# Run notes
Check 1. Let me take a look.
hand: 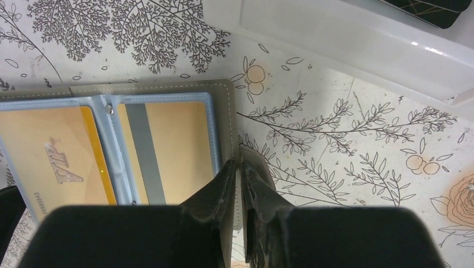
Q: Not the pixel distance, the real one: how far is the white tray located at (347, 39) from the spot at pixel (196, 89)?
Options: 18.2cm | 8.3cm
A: 8.3cm
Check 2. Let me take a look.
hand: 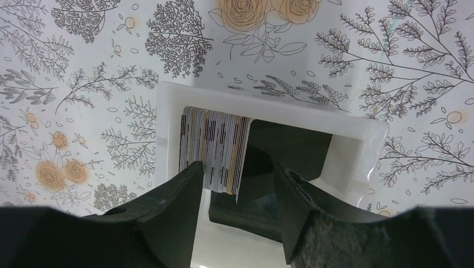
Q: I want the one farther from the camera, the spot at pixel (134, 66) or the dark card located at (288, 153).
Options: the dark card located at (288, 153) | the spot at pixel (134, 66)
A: the spot at pixel (134, 66)
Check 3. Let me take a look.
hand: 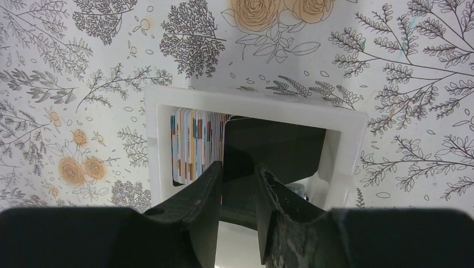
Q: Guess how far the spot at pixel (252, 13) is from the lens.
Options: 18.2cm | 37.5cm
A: 18.2cm
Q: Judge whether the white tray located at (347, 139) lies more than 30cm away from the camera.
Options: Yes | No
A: No
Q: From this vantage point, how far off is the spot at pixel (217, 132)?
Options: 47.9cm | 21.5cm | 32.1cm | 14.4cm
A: 14.4cm
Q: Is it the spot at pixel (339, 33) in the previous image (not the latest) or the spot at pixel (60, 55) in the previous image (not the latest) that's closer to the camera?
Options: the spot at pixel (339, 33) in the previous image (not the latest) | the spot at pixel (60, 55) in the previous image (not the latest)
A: the spot at pixel (339, 33) in the previous image (not the latest)
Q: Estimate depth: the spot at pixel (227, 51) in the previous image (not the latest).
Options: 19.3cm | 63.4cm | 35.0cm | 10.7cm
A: 19.3cm
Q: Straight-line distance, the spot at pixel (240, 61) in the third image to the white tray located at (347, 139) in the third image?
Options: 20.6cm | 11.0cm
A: 11.0cm
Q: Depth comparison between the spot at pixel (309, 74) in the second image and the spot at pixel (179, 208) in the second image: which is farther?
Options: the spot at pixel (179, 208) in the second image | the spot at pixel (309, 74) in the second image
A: the spot at pixel (309, 74) in the second image
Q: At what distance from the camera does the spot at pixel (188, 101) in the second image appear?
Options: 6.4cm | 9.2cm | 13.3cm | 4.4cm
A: 13.3cm
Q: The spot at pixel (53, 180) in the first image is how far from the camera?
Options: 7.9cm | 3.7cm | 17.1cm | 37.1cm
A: 17.1cm
